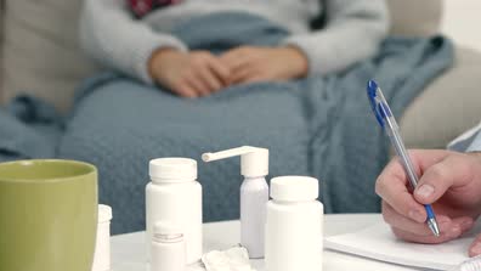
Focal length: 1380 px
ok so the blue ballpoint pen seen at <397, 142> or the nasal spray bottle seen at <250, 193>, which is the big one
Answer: the blue ballpoint pen
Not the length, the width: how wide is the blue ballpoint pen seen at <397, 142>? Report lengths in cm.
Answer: 1 centimeter
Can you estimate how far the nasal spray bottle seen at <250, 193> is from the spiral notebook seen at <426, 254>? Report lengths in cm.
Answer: 16 centimeters
